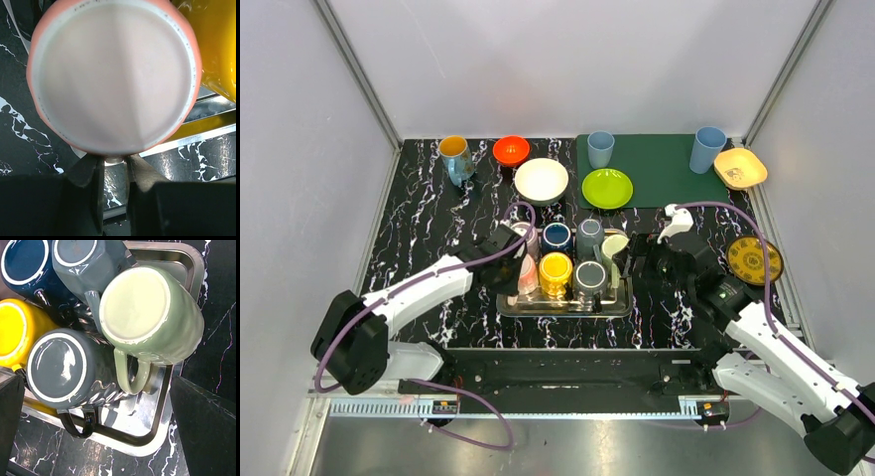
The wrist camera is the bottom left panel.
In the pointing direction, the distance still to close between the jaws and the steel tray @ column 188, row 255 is 20 cm.
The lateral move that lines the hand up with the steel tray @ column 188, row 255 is 11 cm to the right.
